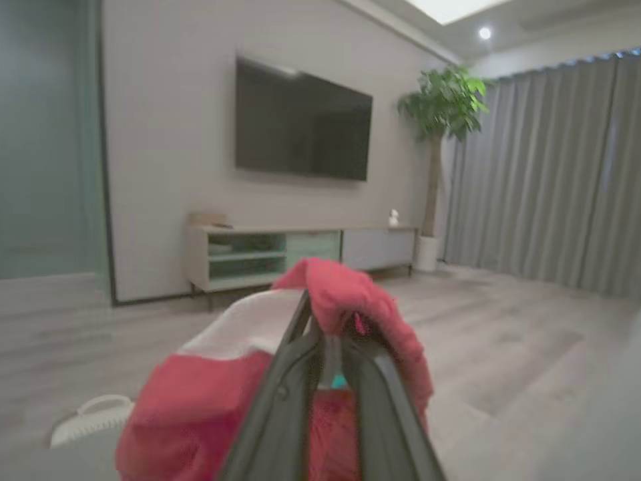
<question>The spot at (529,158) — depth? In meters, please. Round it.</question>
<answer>~3.18 m.</answer>
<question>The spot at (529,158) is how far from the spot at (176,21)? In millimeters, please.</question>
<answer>~3131 mm.</answer>
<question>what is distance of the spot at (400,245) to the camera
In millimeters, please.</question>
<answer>~2929 mm.</answer>
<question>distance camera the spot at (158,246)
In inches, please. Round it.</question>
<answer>~83 in.</answer>
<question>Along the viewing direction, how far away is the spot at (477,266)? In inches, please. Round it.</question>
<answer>~142 in.</answer>
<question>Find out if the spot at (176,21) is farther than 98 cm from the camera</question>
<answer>Yes.</answer>
